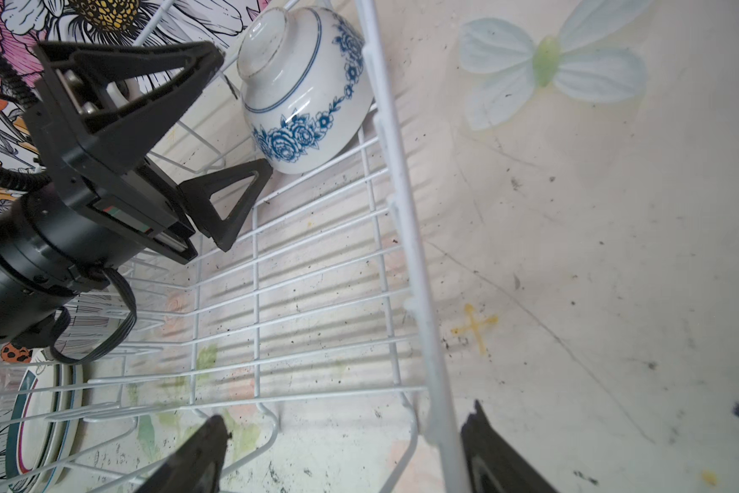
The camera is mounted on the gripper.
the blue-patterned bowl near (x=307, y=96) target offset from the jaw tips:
0.8 in left; 3.9 in up; 5.9 in forward
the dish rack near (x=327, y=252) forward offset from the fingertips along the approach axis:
5.9 in
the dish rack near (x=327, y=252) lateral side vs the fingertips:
left
